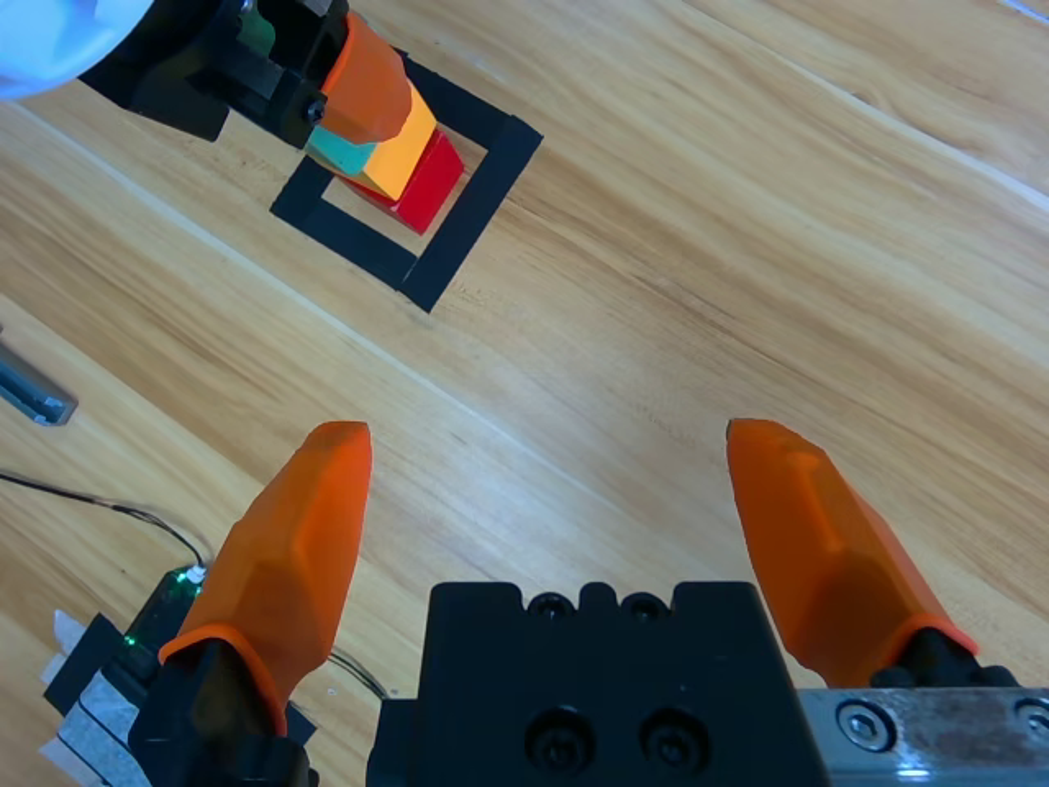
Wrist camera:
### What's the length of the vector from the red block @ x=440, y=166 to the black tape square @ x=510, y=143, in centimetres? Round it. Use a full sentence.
Going straight from the red block @ x=440, y=166 to the black tape square @ x=510, y=143 covers 4 cm.

